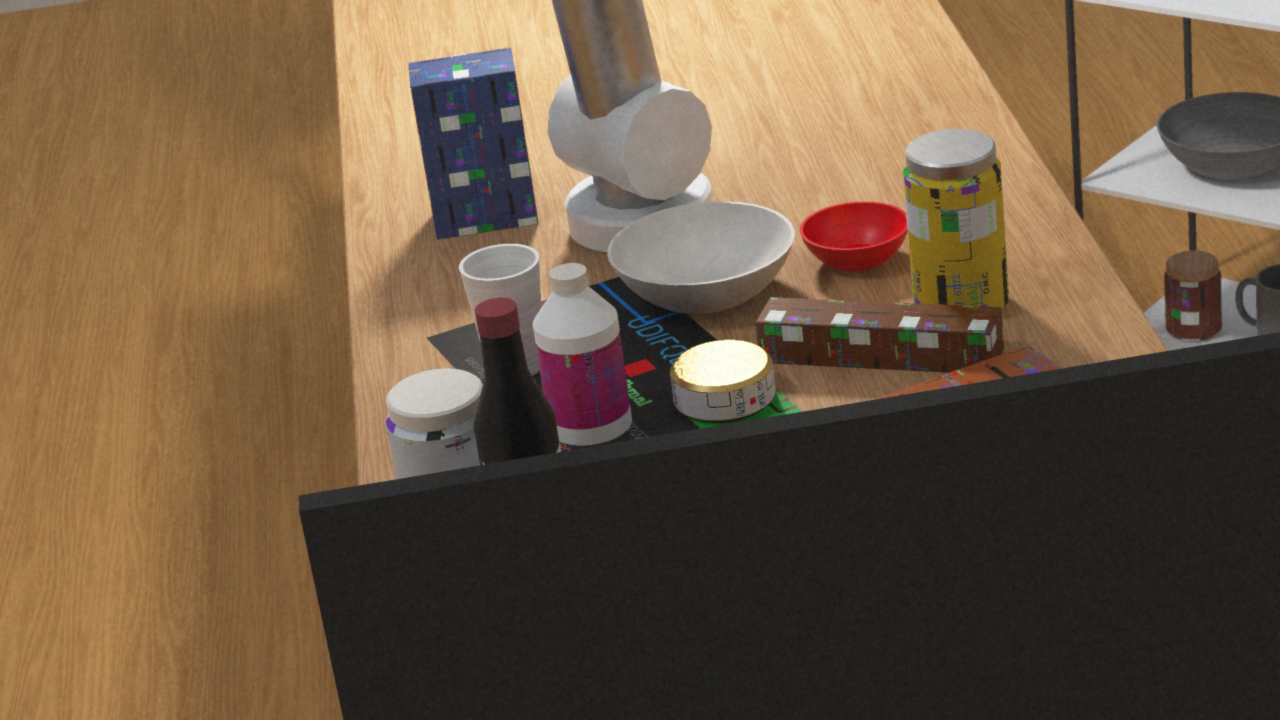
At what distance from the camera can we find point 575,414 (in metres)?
2.148

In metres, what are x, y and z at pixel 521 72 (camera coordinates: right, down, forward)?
(-0.130, -0.315, 2.904)

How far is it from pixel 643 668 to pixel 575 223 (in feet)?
2.611

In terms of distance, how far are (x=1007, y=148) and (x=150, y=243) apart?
2.100 meters

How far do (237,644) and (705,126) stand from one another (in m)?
1.110

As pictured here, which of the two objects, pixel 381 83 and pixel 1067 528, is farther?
pixel 381 83

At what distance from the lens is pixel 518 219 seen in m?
2.545

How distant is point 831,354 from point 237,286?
2.079 meters

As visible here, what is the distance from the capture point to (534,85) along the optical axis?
9.403 ft

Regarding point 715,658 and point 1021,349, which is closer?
point 715,658

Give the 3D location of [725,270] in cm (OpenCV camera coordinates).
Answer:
(7.7, -8.1, 240.1)

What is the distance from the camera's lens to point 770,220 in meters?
2.389

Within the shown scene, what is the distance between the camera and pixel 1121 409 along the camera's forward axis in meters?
1.715

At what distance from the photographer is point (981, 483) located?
1728 mm

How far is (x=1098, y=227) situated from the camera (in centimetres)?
395.7

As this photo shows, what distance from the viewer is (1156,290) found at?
3759 millimetres

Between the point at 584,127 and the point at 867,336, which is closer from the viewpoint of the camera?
the point at 867,336
